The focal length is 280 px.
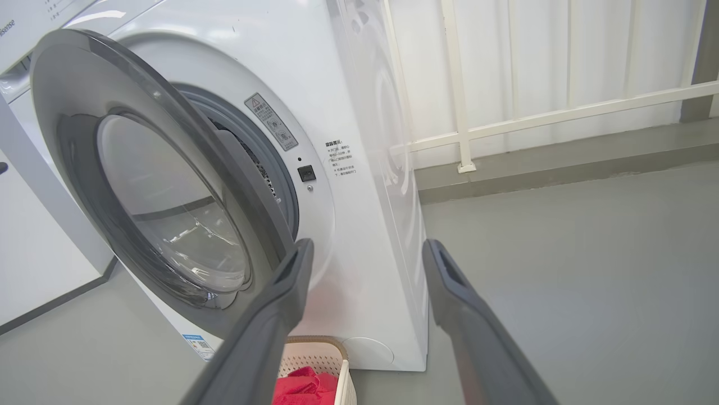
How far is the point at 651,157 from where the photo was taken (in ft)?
2.837

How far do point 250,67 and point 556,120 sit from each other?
1.058 meters

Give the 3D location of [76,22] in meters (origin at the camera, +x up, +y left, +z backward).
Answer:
(0.226, 0.356, -0.326)

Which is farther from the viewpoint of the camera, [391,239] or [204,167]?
[391,239]

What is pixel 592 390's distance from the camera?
405 millimetres

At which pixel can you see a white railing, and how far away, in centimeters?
[461,85], 91.0 centimeters

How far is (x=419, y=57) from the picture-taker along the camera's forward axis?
35.64 inches

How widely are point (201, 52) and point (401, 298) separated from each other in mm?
418

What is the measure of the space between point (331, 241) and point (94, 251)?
1575 millimetres

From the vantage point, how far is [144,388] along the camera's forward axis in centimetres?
65.6

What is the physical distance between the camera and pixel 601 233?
0.709 metres

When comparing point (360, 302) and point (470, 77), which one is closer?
point (360, 302)

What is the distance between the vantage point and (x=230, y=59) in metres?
0.314

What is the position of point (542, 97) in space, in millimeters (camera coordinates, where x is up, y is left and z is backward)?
(359, -645, -940)

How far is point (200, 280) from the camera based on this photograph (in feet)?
1.542

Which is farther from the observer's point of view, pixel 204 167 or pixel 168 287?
pixel 168 287

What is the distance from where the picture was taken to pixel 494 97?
95.7 cm

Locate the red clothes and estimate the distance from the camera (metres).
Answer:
(301, 386), 0.407 metres

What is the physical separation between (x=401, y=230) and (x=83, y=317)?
140.3 centimetres
